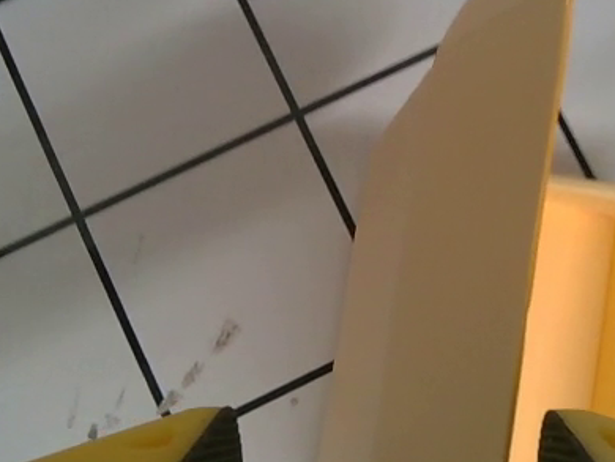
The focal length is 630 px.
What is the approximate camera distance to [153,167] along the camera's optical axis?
0.267m

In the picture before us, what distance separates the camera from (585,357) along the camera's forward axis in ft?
0.799

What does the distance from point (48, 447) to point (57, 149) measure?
0.396 feet

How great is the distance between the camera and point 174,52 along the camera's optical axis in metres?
0.270

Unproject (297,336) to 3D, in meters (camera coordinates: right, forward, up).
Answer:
(-0.004, 0.257, -0.043)

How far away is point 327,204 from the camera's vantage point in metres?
0.260

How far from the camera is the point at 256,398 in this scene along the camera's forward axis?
25.7 cm

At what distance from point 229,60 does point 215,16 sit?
21mm

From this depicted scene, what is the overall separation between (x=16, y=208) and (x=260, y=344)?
0.379 ft

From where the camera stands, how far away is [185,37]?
27.0 centimetres

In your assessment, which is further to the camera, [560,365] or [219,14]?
[219,14]

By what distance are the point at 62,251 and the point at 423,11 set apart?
181mm

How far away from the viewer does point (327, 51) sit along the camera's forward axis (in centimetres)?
26.4

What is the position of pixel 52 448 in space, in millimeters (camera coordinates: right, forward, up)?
(-101, 263, -87)

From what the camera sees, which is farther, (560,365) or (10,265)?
(10,265)

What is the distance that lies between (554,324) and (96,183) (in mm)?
197

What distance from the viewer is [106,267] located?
0.874 ft

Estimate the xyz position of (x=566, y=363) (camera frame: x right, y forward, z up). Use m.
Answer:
(0.105, 0.244, -0.054)

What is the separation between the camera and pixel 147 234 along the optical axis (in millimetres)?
266

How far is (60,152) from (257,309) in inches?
4.15
